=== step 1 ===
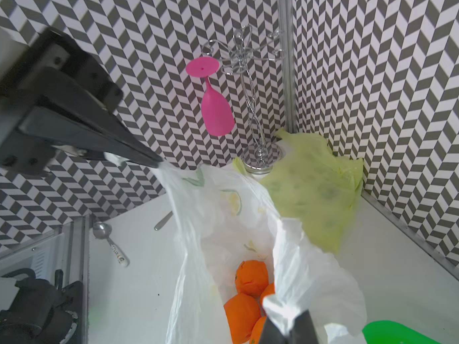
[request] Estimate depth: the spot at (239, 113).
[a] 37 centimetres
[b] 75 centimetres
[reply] b
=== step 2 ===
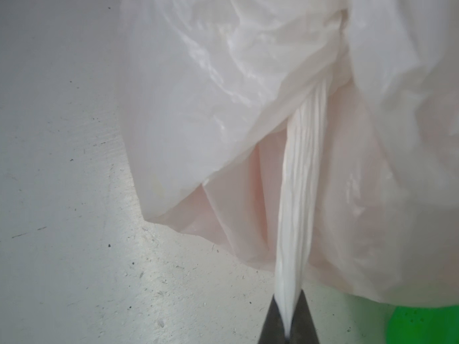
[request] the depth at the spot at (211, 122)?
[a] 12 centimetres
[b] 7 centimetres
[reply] b
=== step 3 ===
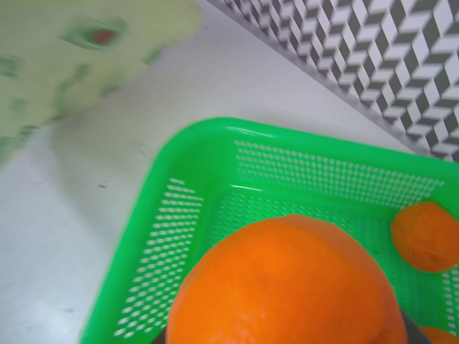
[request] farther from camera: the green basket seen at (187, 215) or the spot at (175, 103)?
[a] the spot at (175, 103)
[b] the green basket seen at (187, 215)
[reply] a
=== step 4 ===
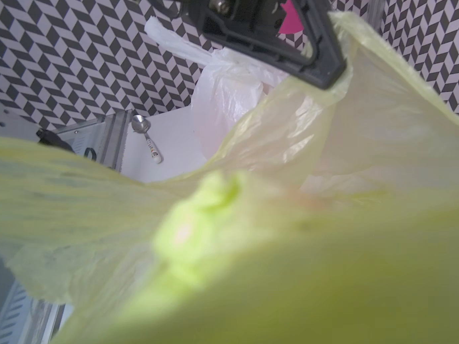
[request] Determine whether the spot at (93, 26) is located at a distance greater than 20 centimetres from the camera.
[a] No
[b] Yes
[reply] b
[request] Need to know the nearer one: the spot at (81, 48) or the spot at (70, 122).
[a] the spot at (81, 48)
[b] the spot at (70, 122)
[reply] a
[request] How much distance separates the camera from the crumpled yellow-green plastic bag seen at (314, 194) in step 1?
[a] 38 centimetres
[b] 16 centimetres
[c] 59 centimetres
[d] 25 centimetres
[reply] c
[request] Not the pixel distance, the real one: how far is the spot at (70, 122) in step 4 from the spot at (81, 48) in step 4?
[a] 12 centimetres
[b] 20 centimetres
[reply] b
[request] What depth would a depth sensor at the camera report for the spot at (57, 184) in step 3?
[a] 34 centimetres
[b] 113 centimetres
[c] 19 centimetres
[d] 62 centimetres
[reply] a
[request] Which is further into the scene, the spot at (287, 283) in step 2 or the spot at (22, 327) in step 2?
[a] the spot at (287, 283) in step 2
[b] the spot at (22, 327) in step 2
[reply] b
